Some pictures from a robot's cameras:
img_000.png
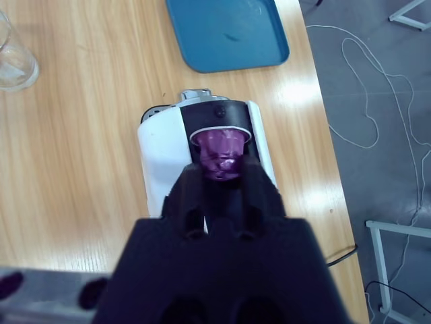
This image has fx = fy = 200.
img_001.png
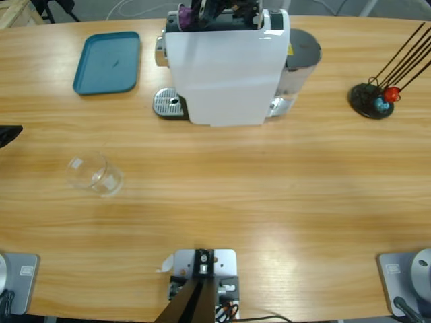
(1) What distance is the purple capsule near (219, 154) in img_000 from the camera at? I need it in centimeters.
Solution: 10.8 centimetres
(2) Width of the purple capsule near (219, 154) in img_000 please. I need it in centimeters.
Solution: 2.5 centimetres
